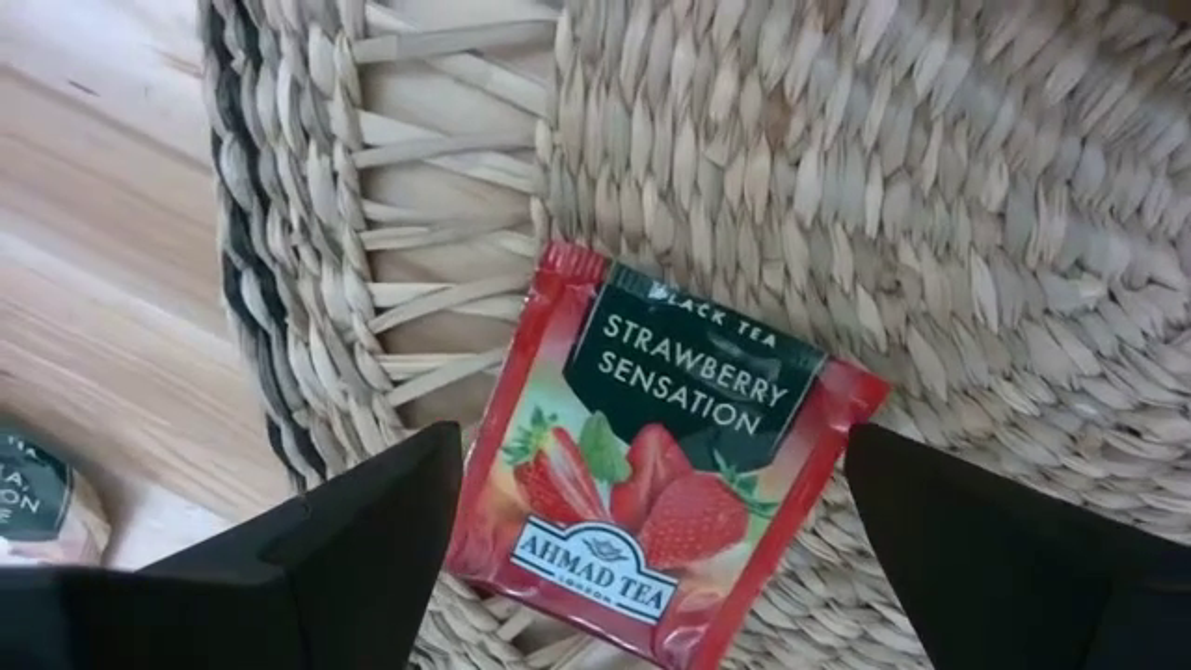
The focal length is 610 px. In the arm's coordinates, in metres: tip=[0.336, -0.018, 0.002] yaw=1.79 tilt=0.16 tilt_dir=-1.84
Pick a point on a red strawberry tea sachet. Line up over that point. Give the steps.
Red strawberry tea sachet: at (665, 456)
Going straight down, the gripper lands at: (656, 441)
Gap right in the image ≈ 0.002 m
Gap up in the image ≈ -0.001 m
Image right, in the arm's axes = (cos(yaw), sin(yaw)) = (cos(1.79), sin(1.79)) = (-0.217, 0.976)
Image up, in the arm's axes = (-sin(yaw), cos(yaw)) = (-0.976, -0.217)
Move = gap right × image right + gap up × image up = 0.002 × (-0.217, 0.976) + (-0.001) × (-0.976, -0.217) = (0.001, 0.002) m
Target = tip + move = (0.336, -0.018) + (0.001, 0.002) = (0.337, -0.016) m
Distance to move = √(0.001² + 0.002²) = 0.002 m
Lined up before the move (within 0.02 m)? 0.002 < 0.02, so yes
